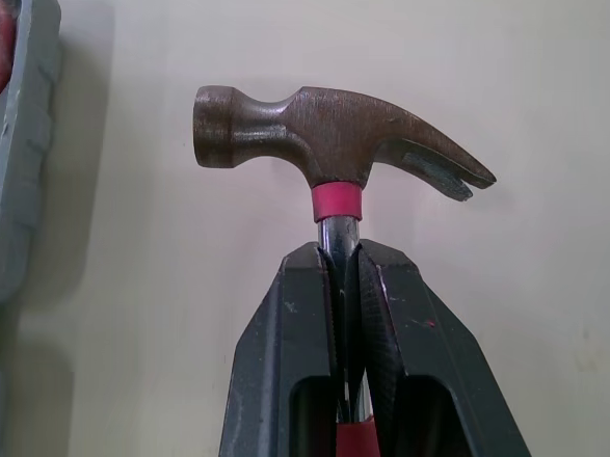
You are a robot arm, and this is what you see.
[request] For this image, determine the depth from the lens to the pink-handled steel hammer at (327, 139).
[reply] 9.9 centimetres
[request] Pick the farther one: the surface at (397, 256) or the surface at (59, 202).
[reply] the surface at (59, 202)
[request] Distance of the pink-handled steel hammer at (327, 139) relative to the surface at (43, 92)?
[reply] 9.9 centimetres
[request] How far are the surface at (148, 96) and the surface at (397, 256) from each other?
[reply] 10.1 centimetres
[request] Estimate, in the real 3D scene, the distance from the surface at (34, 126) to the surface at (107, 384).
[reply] 8.3 centimetres
